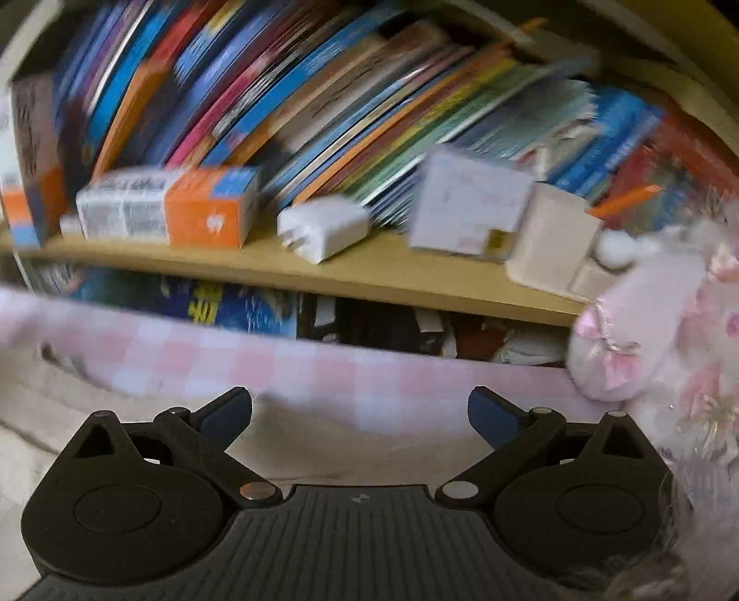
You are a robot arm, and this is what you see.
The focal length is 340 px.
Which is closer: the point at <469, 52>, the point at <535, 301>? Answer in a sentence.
Pretty sure it's the point at <469, 52>.
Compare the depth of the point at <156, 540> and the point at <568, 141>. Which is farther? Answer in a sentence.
It would be the point at <568, 141>.
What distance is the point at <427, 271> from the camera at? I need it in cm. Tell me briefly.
Close to 23 cm.
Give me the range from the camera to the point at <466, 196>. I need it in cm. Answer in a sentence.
That's 21 cm.
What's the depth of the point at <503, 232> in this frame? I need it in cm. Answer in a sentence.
That's 23 cm.
